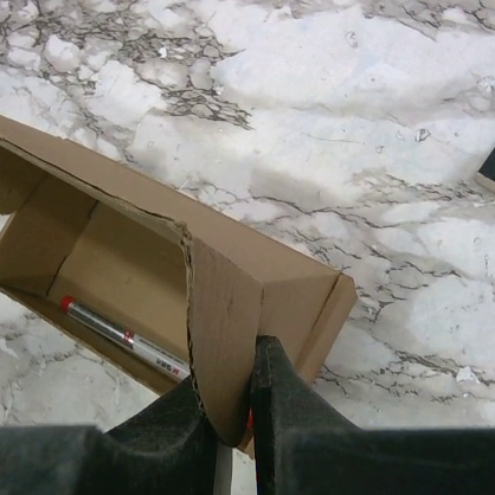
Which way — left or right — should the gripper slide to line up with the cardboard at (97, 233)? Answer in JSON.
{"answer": "left"}
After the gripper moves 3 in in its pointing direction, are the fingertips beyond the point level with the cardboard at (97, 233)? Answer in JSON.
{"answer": false}
